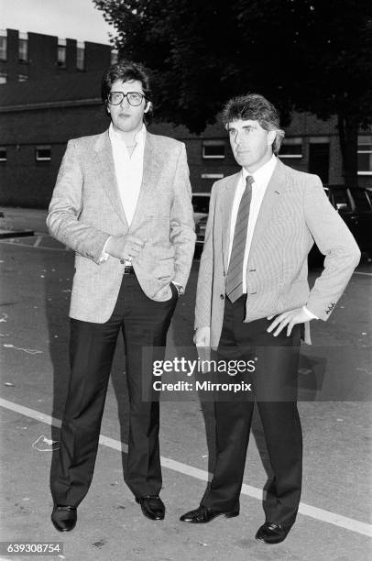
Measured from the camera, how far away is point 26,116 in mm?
44094

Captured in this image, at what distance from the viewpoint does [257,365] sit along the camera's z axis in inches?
140

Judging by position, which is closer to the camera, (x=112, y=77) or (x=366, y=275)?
(x=112, y=77)

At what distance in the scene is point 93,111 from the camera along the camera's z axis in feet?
131

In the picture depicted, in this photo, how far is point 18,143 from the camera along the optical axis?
44406 mm

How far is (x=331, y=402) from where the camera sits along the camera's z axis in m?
6.18

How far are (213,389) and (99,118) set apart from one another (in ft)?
120

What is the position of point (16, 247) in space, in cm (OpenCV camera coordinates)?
(-380, -73, 1803)

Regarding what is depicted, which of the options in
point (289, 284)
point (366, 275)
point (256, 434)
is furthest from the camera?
point (366, 275)

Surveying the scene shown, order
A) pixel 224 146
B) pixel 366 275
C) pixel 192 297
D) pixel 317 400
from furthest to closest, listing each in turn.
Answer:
pixel 224 146 > pixel 366 275 > pixel 192 297 > pixel 317 400

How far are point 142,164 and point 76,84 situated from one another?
1592 inches

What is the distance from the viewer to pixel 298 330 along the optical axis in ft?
11.8

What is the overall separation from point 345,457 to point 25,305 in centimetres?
611

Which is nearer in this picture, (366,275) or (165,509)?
(165,509)

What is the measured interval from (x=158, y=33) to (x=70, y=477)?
17.0 metres

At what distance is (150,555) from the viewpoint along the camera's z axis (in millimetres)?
3447

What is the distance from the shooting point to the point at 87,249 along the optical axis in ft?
11.7

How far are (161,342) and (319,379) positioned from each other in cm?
344

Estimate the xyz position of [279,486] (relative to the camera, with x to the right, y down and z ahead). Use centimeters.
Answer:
(42, 92, 358)

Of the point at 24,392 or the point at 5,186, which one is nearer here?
the point at 24,392

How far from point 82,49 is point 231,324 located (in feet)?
216

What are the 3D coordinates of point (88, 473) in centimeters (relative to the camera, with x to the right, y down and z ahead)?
(-46, 91, 378)

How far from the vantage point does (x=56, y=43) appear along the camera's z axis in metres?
64.9
